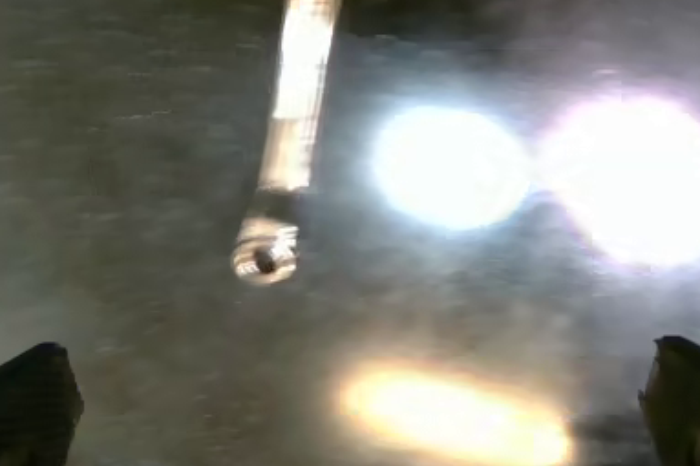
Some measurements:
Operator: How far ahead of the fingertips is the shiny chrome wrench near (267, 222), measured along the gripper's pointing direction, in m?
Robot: About 0.108 meters.
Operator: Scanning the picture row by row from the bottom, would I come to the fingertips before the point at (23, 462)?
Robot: No.
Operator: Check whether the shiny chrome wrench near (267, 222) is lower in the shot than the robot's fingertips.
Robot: No.
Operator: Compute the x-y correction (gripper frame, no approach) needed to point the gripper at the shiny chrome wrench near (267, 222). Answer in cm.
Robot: Left by 3.5 centimeters and down by 4.0 centimeters.
